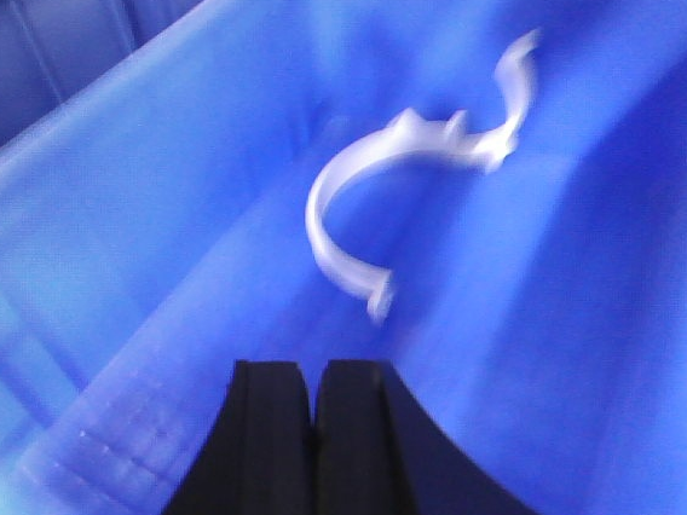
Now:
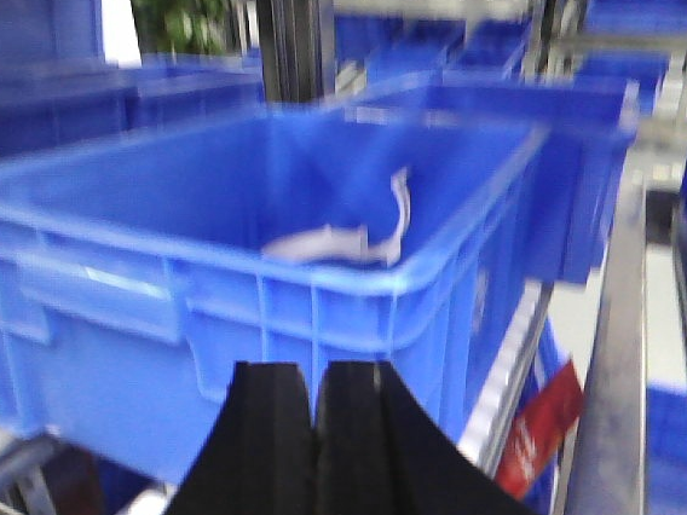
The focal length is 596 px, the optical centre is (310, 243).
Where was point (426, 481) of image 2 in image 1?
on the gripper
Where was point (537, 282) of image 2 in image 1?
out of view
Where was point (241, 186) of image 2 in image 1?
[282, 77]
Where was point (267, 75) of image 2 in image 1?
out of view
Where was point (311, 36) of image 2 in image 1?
out of view
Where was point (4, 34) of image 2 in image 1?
out of view
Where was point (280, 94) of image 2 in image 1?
out of view
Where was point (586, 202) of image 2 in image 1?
out of view
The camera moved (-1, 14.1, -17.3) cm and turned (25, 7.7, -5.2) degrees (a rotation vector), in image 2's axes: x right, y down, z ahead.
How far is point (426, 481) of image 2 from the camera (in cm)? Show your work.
Same point in image 1: it moves with the camera, so can't triangulate
Estimated depth ≈ 7.8 cm
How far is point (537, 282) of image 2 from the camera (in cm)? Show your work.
Same point in image 1: out of view, so can't triangulate
Estimated depth ≈ 66.0 cm
